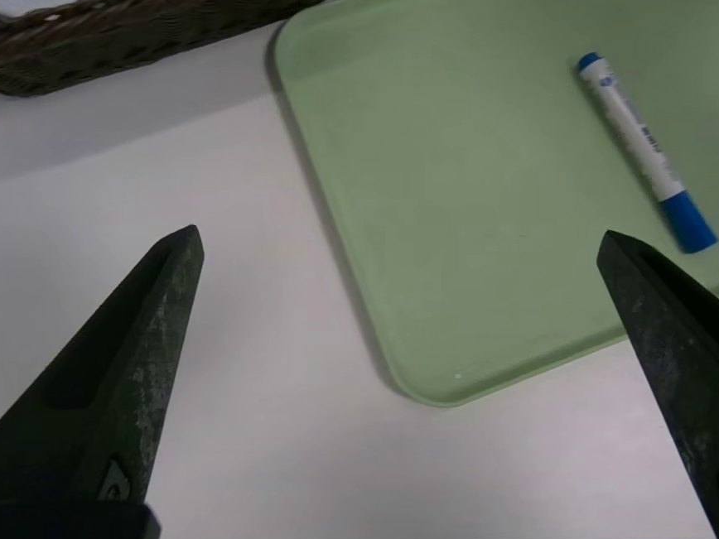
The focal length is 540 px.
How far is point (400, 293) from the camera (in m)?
0.330
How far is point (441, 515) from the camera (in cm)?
30.9
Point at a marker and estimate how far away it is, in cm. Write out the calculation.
Pixel: (646, 152)
Opposite edges: (582, 57), (703, 250)
Size in the image = sqrt((703 - 582)^2 + (250 - 57)^2) = 228 px
Actual size: about 14.5 cm
Distance from the camera = focal length * actual size / size in the image = 540 * 14.5 / 228 = 34.3 cm
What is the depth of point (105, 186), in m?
0.338
